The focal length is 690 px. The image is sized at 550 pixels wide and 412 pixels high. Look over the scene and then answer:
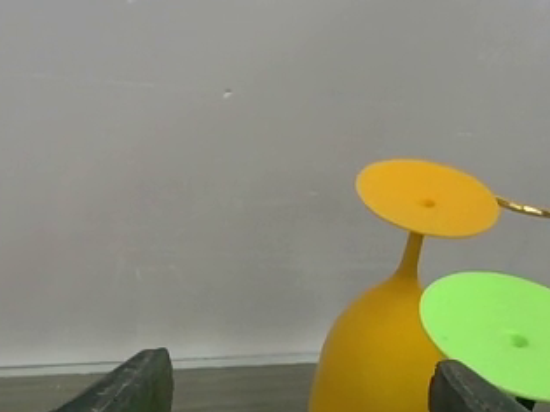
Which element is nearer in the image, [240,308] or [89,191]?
[89,191]

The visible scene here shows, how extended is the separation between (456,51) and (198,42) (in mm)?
190

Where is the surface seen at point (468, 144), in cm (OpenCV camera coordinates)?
(15.8, -5.0, 56.0)

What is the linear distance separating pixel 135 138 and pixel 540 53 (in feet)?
1.02

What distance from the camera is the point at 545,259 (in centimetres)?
64.9

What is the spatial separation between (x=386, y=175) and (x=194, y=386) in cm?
28.1

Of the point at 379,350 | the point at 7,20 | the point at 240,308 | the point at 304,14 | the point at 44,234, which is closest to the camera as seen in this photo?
the point at 379,350

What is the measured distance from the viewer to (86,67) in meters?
0.46

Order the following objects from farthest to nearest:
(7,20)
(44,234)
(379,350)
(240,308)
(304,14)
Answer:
(240,308)
(44,234)
(304,14)
(7,20)
(379,350)

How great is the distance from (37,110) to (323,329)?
31.0cm

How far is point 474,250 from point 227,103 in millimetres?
273

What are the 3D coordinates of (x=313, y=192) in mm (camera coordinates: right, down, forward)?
(31, -10, 548)

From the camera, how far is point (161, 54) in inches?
18.36

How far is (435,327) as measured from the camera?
0.767 feet

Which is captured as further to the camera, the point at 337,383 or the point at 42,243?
the point at 42,243

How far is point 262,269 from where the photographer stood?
22.61 inches

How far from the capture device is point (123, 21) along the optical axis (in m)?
0.45

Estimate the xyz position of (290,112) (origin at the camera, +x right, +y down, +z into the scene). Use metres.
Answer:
(0.012, -0.067, 0.509)

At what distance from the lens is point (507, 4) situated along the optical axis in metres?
0.51

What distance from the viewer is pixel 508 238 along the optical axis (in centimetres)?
62.2

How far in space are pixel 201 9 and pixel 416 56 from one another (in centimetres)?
15.9

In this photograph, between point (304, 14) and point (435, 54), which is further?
point (435, 54)

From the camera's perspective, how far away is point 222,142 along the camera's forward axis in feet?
1.67
